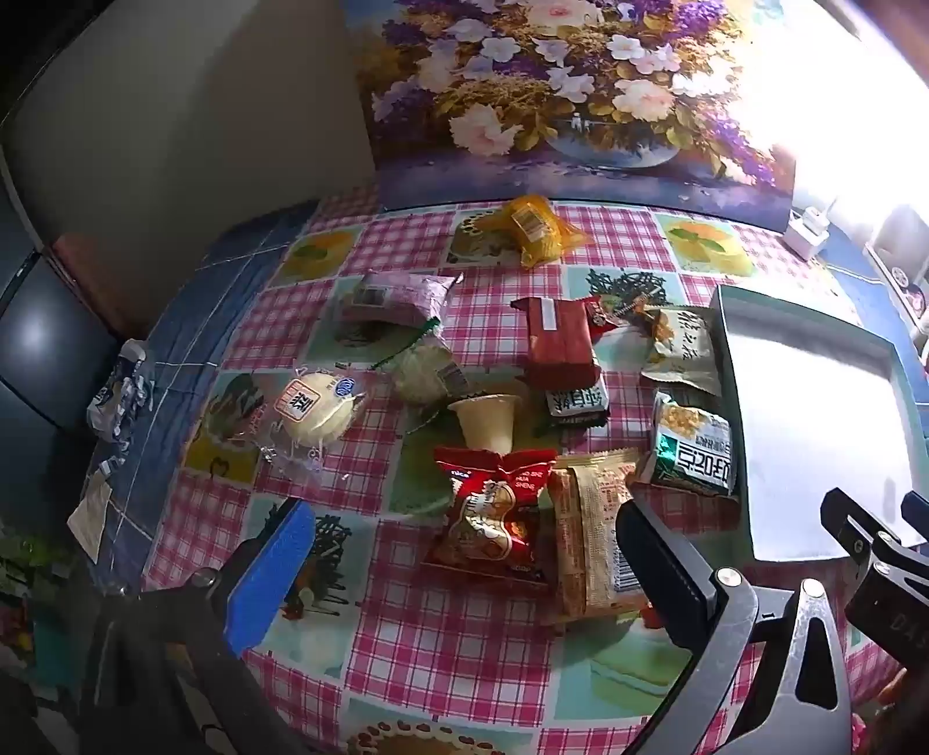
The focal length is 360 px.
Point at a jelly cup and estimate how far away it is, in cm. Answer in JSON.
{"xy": [488, 421], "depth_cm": 21.7}
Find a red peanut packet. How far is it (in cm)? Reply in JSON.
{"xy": [494, 517], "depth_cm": 18.2}
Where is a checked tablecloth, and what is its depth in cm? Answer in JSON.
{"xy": [465, 639], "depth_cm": 17.6}
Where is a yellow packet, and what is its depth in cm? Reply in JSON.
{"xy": [535, 230], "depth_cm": 29.2}
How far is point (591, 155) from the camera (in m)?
0.34
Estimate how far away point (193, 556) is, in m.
0.23
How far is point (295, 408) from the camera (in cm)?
22.9
